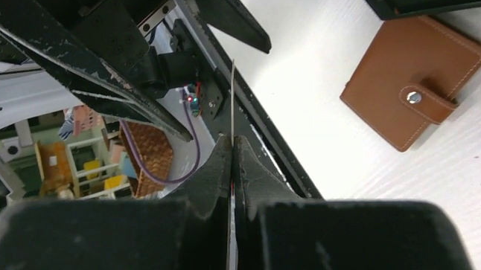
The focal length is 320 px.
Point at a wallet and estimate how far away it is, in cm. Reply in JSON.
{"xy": [422, 59], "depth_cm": 24.5}
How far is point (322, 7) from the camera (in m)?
0.329
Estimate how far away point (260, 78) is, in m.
0.439
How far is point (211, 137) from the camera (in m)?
0.581
